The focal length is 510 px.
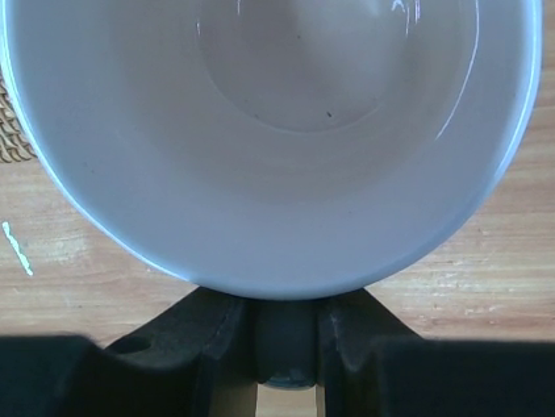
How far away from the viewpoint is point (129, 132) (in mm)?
106

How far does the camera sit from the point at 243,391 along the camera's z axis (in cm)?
9.0

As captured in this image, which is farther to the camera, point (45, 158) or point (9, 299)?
point (9, 299)

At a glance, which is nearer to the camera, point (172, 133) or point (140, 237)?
point (140, 237)

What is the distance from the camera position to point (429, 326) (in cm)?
20.5

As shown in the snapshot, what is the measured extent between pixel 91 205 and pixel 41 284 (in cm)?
15.8

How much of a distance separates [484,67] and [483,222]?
0.111 meters

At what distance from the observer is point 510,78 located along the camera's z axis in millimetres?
79

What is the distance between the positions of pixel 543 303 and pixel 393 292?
0.058m

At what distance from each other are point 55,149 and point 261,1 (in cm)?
7.9

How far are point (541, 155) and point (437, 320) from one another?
0.249 ft

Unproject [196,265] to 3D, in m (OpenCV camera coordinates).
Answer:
(-0.015, 0.010, 0.097)

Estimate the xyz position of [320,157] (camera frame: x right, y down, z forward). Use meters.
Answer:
(0.011, -0.013, 0.127)

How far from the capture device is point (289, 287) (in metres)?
0.096

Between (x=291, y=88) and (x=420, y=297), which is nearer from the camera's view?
(x=291, y=88)

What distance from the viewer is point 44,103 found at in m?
0.089

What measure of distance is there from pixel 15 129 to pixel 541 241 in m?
0.202

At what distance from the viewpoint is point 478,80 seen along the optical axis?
8.8 centimetres

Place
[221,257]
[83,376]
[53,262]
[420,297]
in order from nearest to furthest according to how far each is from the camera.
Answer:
[83,376] → [221,257] → [420,297] → [53,262]

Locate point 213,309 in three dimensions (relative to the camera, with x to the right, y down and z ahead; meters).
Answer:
(-0.011, 0.018, 0.093)

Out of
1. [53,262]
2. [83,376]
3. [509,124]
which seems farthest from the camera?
[53,262]

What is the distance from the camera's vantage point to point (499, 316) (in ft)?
0.650

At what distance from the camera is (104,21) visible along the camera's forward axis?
102 mm
